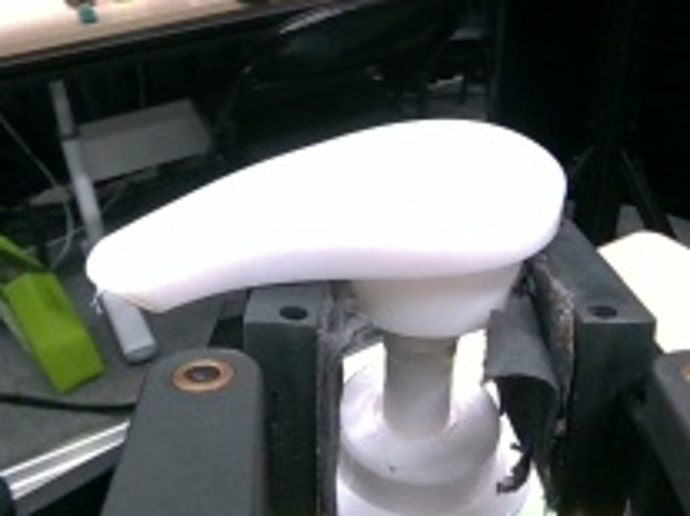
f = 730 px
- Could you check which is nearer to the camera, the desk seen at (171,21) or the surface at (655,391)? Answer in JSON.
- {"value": "surface at (655,391)"}
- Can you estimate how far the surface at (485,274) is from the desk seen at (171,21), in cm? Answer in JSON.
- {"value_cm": 116.9}
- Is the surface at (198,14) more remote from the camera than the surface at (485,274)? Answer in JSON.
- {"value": true}
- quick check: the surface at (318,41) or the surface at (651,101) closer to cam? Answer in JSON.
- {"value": "surface at (318,41)"}
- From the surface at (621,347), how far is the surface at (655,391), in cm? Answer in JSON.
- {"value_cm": 0.9}
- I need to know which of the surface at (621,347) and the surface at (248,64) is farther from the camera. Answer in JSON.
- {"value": "surface at (248,64)"}
